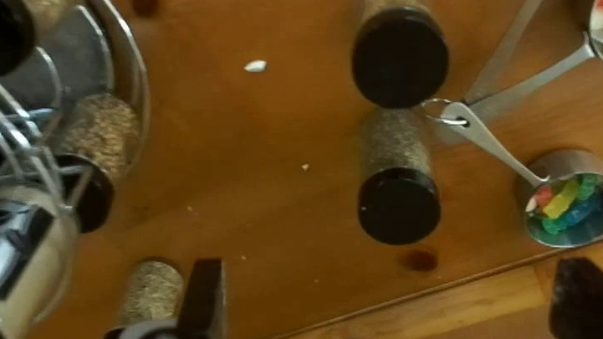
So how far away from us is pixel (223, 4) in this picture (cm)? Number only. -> 36.8
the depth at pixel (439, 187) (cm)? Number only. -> 42.8
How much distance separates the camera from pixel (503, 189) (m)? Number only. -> 0.425
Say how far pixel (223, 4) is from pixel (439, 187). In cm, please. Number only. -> 18.9
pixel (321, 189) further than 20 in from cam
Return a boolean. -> False
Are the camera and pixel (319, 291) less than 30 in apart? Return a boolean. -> True
